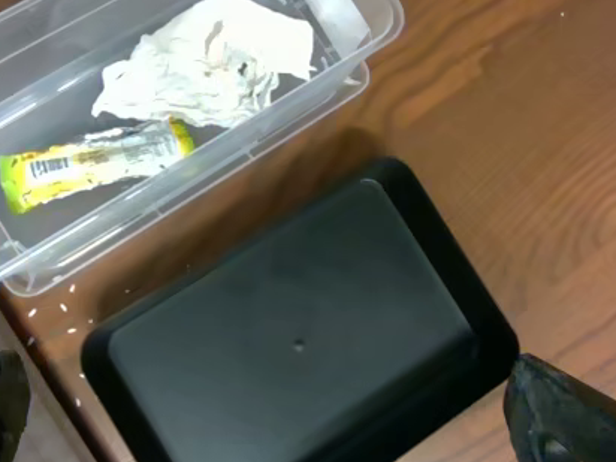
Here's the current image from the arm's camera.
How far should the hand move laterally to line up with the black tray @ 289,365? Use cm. Roughly 2.1 cm right.
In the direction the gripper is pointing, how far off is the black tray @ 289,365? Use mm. Approx. 219 mm.
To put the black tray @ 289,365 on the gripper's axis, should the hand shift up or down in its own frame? It's down in the gripper's frame.
